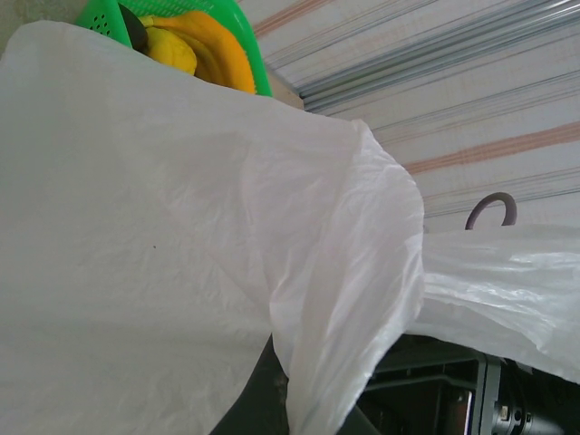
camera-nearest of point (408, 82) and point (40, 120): point (40, 120)
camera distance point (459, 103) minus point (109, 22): 494 millimetres
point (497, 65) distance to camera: 763 millimetres
